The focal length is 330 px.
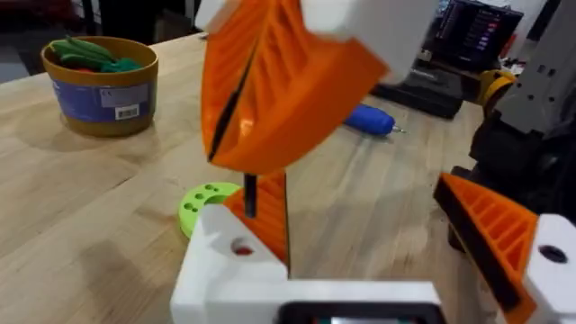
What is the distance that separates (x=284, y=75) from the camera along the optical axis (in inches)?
4.56

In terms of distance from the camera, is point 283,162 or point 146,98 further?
point 146,98

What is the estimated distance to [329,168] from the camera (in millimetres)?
495

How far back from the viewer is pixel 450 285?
35.5cm

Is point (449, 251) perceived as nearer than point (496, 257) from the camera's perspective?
No

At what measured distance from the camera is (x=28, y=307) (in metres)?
0.26

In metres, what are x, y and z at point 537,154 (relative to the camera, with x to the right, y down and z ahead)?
(0.281, -0.012, 0.364)

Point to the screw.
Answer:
[249,193]

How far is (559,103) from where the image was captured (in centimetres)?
33.7

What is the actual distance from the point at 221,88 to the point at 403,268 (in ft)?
1.01

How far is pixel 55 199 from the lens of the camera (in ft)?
1.17

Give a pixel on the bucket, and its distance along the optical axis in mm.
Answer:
(98, 90), 414 mm

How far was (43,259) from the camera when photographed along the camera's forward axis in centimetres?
29.7

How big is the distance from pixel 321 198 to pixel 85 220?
274mm

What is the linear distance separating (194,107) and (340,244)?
35.5cm

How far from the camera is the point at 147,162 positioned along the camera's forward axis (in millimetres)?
432

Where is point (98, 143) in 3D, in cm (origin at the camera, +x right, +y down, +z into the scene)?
(-25.5, -3.0, 44.8)

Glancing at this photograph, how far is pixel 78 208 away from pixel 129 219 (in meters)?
0.06

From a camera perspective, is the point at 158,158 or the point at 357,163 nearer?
the point at 158,158
